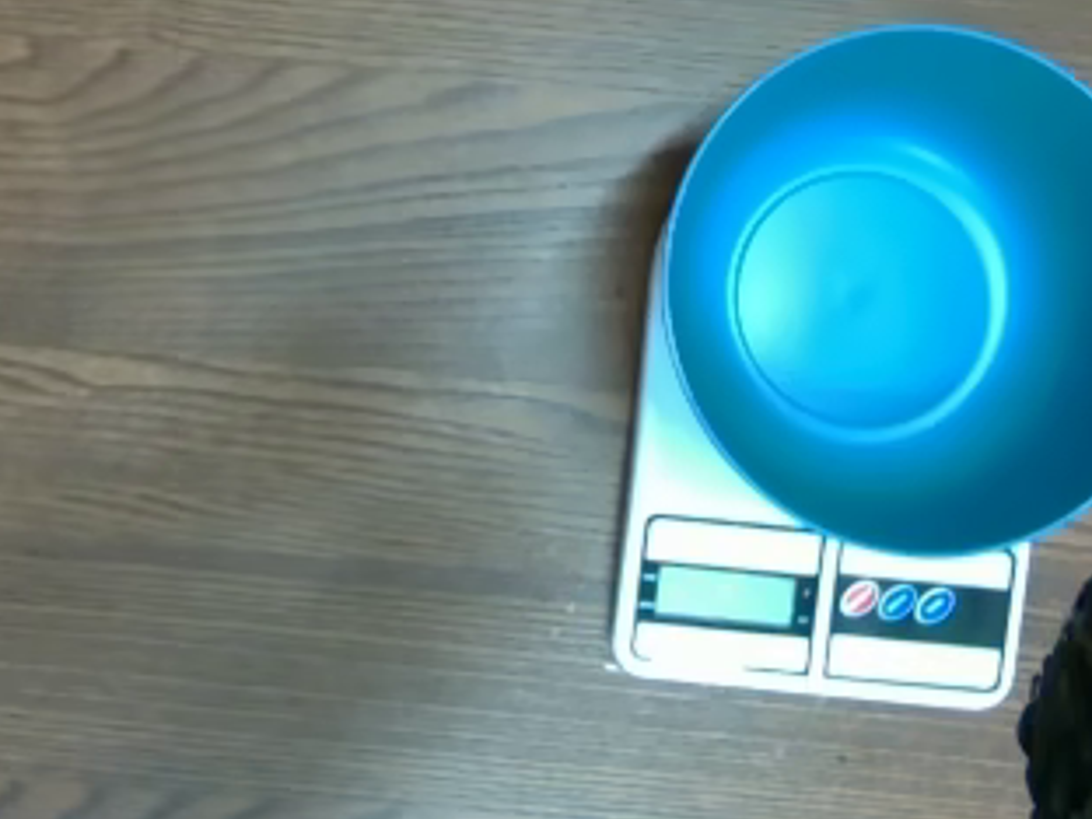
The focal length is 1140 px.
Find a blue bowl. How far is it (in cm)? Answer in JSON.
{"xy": [922, 257], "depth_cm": 41.8}
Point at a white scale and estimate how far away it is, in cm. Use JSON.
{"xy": [761, 607], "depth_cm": 42.5}
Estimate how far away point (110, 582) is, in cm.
43.1
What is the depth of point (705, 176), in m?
0.371
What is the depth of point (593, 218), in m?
0.454
